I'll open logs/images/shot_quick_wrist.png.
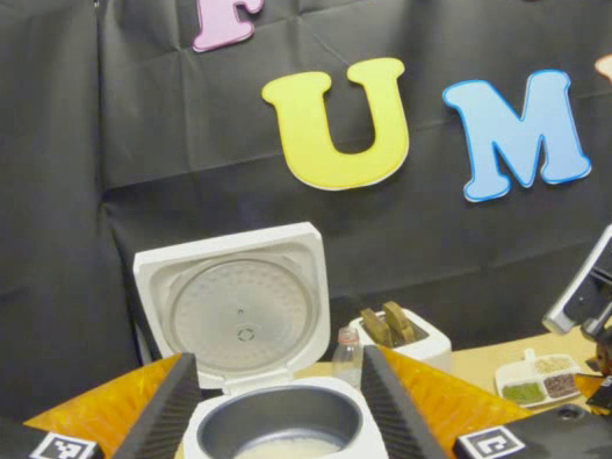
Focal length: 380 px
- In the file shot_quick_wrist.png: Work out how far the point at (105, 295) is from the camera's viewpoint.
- 92.3 cm, roughly.
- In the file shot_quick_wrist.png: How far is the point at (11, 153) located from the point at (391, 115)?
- Around 96.3 cm, point to point.
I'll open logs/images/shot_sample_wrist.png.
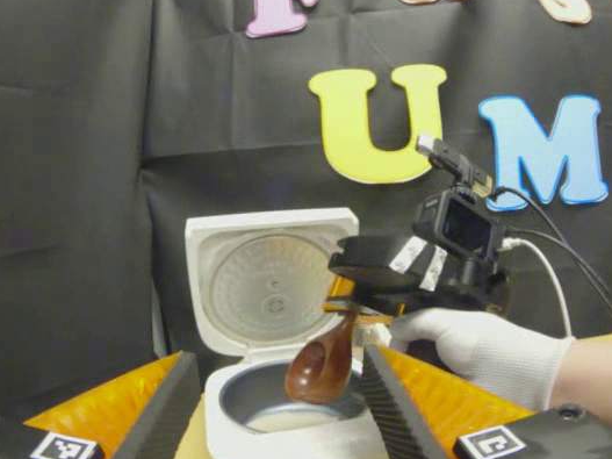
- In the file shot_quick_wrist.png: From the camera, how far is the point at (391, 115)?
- Its depth is about 86.3 cm.
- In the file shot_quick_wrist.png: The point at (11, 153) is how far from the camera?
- Somewhere near 67.8 cm.
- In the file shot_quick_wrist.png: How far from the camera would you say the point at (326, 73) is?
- About 88.5 cm from the camera.
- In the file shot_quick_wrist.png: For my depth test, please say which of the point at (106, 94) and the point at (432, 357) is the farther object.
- That's the point at (106, 94).
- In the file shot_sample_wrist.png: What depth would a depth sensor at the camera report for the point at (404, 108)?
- Somewhere near 91.8 cm.
